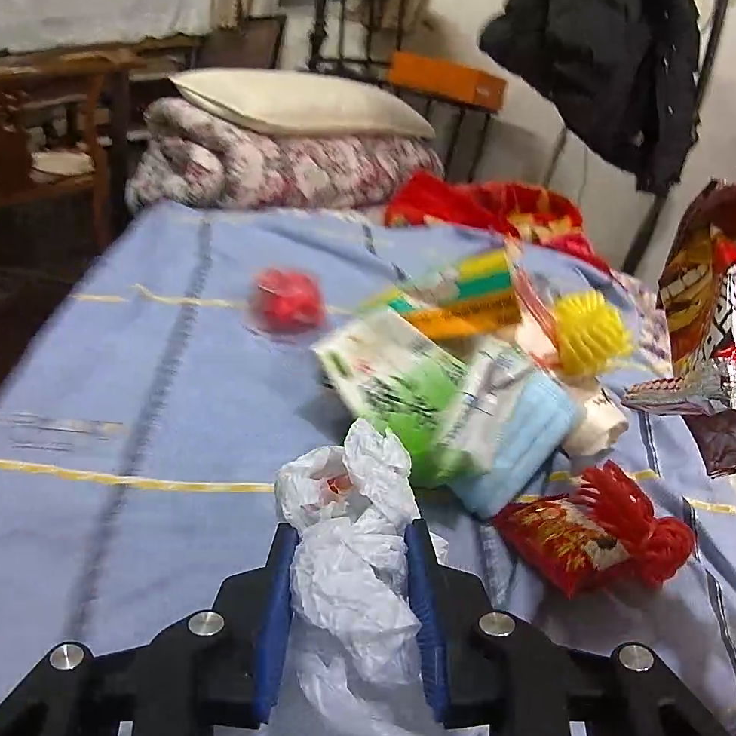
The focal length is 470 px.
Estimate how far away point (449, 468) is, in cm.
18.6
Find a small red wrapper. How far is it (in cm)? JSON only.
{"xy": [563, 547], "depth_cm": 17.3}
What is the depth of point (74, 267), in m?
1.16
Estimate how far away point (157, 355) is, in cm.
26.0
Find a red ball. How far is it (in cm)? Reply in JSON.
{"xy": [288, 299], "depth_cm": 28.0}
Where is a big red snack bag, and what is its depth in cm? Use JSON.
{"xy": [729, 314], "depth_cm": 10.2}
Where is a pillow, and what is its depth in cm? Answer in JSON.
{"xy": [299, 110], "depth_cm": 90.5}
